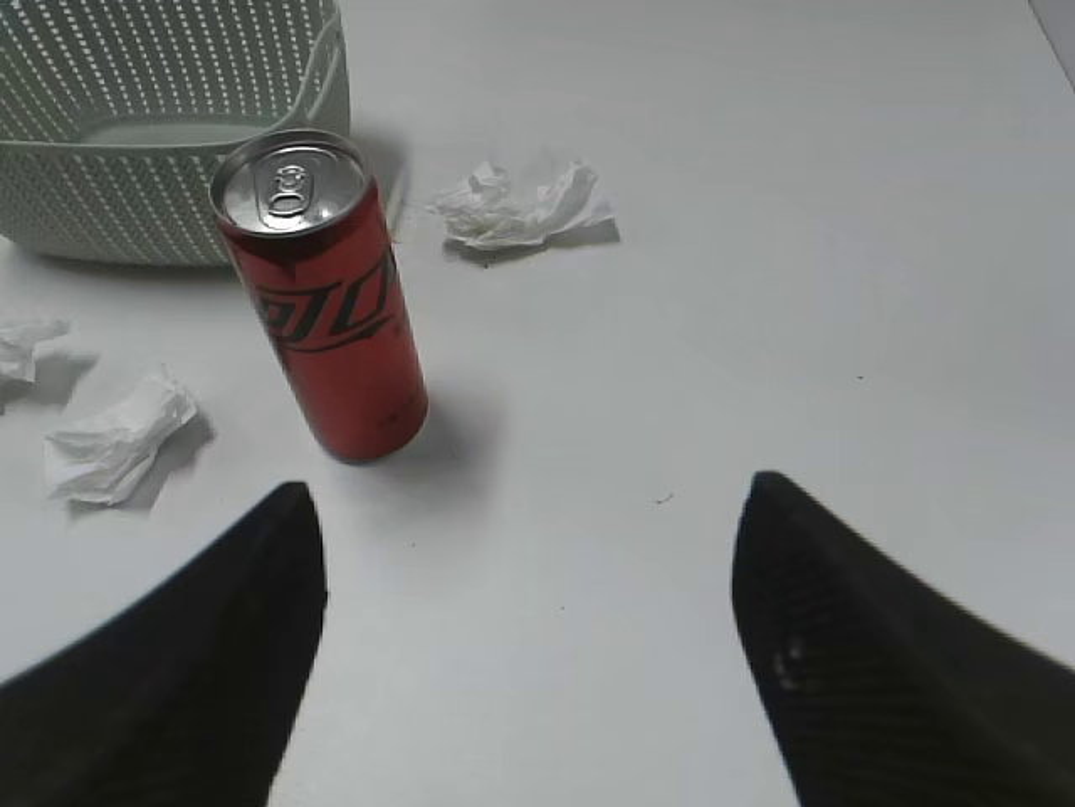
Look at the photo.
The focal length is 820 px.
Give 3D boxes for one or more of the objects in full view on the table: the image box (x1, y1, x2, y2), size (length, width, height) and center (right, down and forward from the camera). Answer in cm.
red soda can: [210, 129, 428, 461], [5.3, 5.0, 14.6], [-8.1, -3.4, 34.2] cm
crumpled white tissue: [44, 370, 197, 504], [6.7, 3.7, 2.5], [-19.1, 1.9, 38.5] cm
crumpled white tissue: [428, 160, 615, 251], [9.2, 7.0, 3.9], [-1.4, -11.6, 46.1] cm

